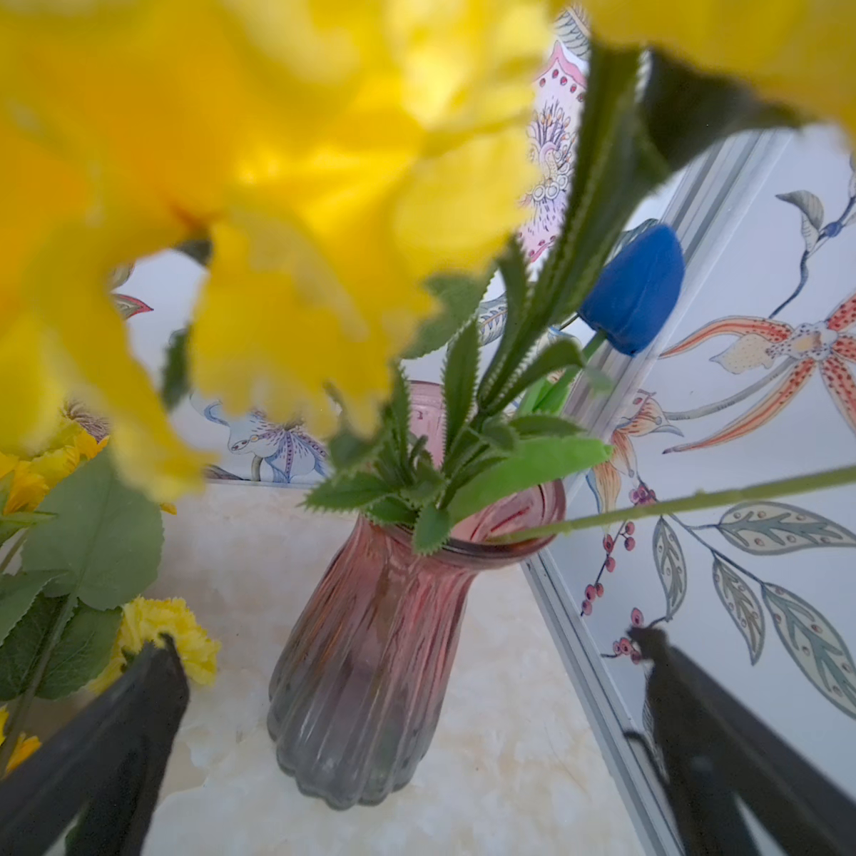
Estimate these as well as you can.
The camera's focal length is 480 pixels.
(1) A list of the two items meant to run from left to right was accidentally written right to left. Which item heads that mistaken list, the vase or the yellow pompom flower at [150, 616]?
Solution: The vase.
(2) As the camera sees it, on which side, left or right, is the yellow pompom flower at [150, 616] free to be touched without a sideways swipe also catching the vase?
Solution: Left.
